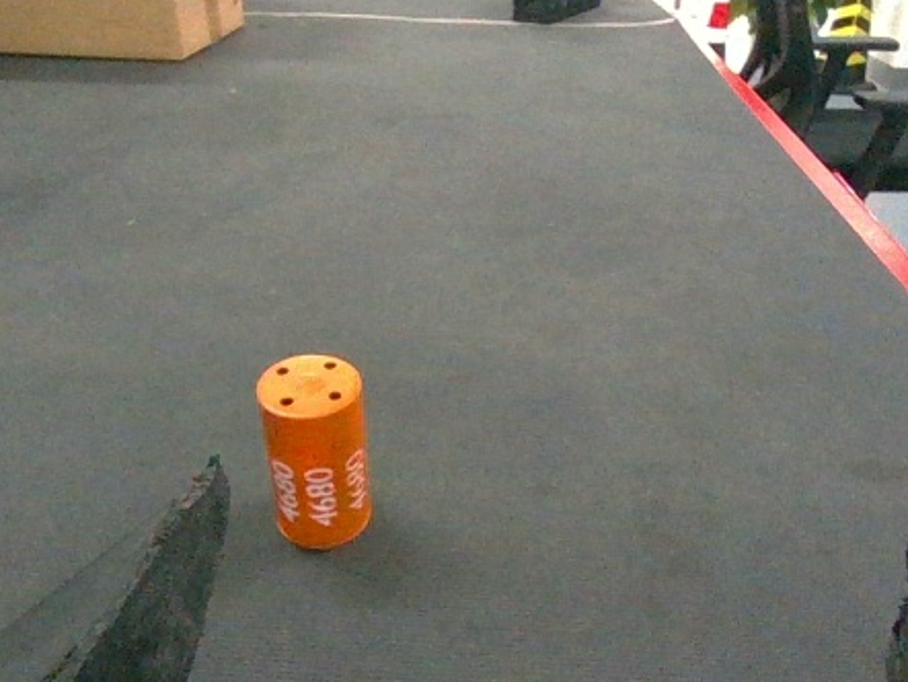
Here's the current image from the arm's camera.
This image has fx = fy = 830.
the orange cap length estimate = 9.1 centimeters
camera depth of the orange cap = 35.0 centimeters
breadth of the orange cap = 4.2 centimeters
